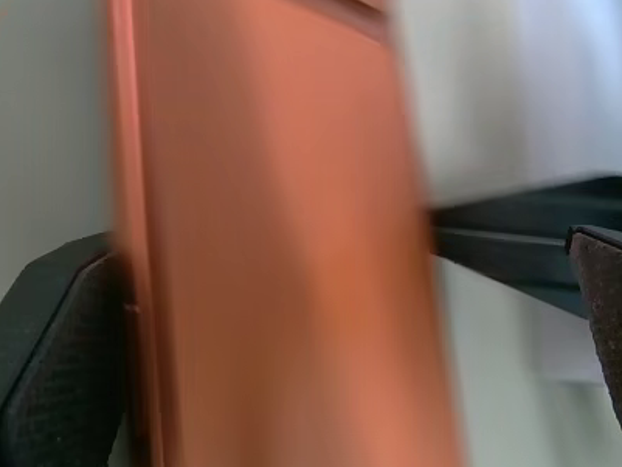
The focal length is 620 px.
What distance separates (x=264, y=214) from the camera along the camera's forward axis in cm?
9.7

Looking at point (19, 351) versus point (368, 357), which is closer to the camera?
point (19, 351)

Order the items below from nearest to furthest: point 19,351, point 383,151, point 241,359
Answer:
point 19,351, point 241,359, point 383,151

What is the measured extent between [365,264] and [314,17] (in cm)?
4.8

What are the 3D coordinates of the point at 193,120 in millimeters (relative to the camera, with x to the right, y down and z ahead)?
(-17, -17, 89)

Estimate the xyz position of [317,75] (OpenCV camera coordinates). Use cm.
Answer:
(0.1, -3.0, 11.3)

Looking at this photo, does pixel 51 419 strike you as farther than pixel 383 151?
No

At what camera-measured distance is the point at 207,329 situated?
0.083m

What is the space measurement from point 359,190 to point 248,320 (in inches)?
1.47

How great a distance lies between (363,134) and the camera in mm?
118

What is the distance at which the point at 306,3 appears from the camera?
0.376 feet

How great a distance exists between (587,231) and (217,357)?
6.1 cm

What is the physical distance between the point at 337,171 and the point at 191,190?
34 mm

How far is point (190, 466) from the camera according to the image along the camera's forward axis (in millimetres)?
81

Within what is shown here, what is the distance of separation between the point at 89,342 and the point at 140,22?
0.045 m

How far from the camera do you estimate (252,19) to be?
0.341ft

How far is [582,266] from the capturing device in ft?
0.327

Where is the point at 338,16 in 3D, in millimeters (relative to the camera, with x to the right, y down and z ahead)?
(6, -44, 120)

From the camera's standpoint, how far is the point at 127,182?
0.081 metres

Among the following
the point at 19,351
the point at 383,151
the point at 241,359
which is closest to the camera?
the point at 19,351

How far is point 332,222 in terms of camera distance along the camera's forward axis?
0.110m

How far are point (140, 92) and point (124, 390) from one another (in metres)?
0.042
